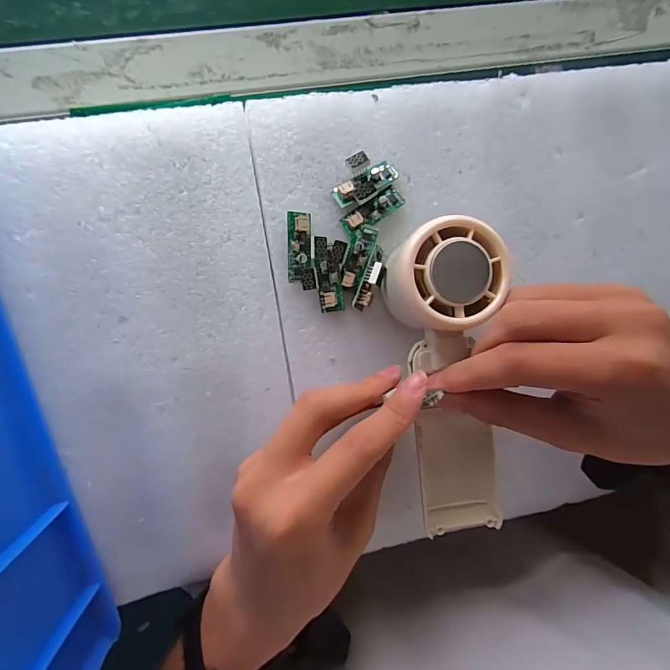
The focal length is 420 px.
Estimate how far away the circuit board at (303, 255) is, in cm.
23.8
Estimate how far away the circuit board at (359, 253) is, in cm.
24.0
